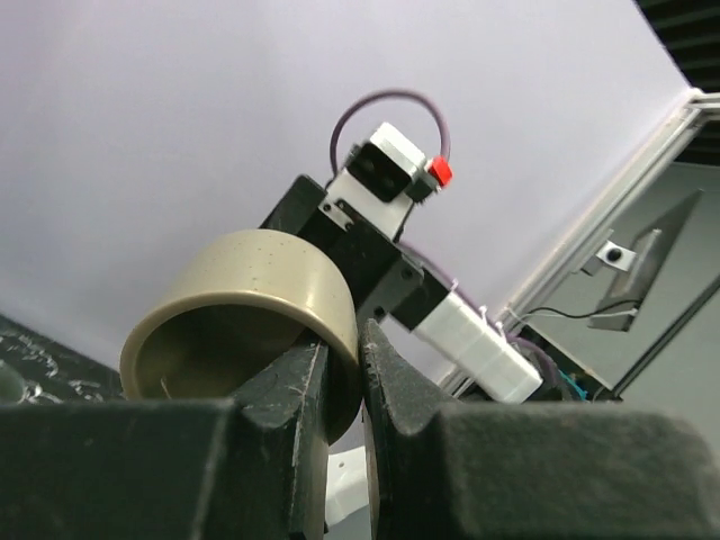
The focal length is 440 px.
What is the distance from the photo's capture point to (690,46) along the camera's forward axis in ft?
8.271

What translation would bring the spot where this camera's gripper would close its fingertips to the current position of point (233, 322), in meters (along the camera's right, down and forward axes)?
(-0.040, -0.001, 0.008)

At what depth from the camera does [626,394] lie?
2.559m

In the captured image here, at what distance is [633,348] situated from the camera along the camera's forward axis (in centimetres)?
266.6

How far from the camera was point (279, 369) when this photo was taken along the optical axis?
0.098m

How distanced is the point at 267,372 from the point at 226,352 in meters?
0.064

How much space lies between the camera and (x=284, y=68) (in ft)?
1.993

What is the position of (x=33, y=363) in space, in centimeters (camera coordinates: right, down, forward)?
(-43.1, 12.3, 58.8)

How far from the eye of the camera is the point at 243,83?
23.90 inches

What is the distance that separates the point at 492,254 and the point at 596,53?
35.6cm

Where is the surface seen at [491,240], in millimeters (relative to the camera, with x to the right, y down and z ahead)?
(245, -58, 775)

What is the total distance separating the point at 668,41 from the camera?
2.592 m

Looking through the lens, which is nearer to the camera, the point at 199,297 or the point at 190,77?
the point at 199,297

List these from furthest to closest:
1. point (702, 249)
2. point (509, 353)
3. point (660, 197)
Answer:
point (660, 197), point (702, 249), point (509, 353)

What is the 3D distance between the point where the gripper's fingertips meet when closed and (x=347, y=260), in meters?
0.164

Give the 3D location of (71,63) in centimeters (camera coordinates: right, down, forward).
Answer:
(-37.4, -27.9, 58.1)

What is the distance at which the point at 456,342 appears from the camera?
456 mm

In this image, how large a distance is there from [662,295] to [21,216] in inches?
126.62

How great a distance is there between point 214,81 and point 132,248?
0.276m

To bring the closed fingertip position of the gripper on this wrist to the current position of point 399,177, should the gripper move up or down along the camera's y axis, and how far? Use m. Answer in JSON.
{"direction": "up", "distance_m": 0.082}

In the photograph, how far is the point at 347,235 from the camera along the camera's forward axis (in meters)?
0.308

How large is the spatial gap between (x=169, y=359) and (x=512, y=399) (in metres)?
0.448

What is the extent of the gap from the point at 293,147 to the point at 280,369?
595 mm

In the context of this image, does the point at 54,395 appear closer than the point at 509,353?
No

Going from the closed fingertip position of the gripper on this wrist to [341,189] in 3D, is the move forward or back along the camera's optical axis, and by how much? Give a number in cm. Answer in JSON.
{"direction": "forward", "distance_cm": 15.6}

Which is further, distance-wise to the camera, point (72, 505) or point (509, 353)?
point (509, 353)

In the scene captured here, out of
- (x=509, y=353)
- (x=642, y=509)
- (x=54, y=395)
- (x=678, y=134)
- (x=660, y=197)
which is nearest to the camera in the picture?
(x=642, y=509)
